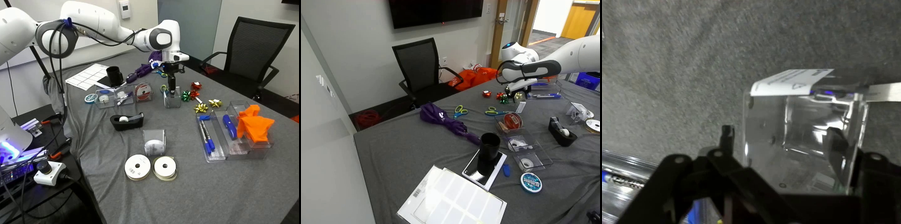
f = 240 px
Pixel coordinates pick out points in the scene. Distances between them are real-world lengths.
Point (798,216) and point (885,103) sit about 17 cm from each other.
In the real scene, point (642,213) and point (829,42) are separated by 19 cm, point to point.
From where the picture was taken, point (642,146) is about 33 cm away.
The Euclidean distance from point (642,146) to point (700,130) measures 10 cm.
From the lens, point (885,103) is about 21 cm away.
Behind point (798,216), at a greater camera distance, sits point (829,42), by 14 cm.
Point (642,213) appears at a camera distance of 8 cm.
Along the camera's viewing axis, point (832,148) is 16 cm out.
